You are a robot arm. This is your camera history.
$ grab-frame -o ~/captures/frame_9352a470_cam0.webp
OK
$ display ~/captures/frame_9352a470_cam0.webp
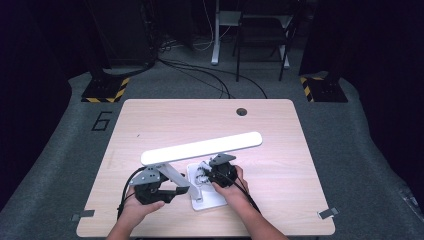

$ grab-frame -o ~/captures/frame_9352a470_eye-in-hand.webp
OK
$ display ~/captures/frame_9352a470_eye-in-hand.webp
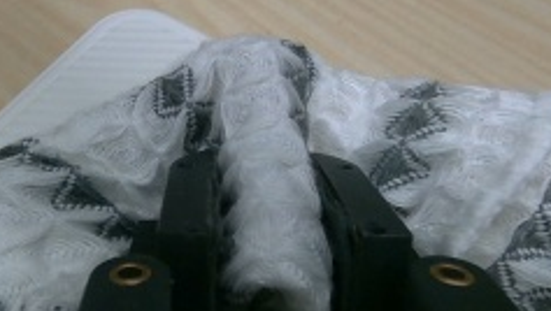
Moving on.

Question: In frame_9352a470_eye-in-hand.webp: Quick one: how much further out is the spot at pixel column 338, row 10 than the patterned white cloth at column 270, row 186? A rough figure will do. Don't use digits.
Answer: Eleven centimetres.

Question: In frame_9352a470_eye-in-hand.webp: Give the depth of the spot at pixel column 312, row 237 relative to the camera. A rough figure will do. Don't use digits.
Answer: Seven centimetres.

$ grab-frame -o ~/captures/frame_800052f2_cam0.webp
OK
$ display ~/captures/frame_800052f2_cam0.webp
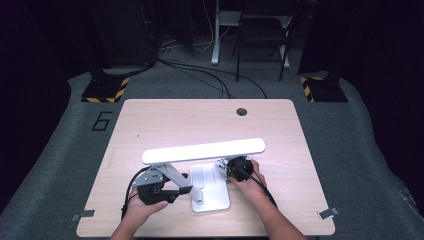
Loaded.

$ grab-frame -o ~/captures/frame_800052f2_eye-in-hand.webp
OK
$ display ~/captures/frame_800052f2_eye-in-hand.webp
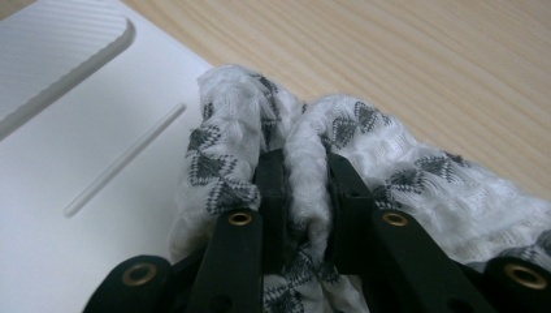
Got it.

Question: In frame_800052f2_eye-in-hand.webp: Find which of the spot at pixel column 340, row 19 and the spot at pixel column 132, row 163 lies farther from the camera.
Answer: The spot at pixel column 340, row 19.

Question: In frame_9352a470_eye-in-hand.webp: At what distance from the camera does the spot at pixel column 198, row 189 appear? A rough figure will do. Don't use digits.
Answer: Seven centimetres.

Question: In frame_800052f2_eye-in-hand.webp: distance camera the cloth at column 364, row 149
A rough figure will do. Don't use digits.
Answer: Ten centimetres.

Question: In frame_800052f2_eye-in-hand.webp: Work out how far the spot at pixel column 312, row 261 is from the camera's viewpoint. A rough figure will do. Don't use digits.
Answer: Eight centimetres.

